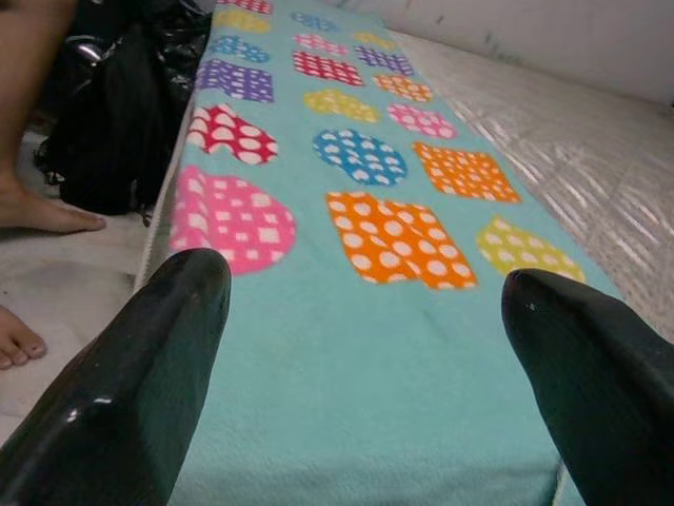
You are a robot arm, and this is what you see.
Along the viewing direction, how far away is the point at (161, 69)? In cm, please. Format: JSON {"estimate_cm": 82.3}
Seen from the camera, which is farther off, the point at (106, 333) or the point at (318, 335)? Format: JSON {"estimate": "point at (318, 335)"}
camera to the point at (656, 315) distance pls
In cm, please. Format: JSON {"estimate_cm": 47.0}
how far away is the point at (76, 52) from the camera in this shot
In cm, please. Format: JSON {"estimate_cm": 96.1}
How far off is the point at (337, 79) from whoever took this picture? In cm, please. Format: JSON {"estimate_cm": 76.2}
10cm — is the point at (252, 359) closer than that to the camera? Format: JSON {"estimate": false}
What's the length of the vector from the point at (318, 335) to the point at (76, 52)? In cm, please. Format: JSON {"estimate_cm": 101.7}
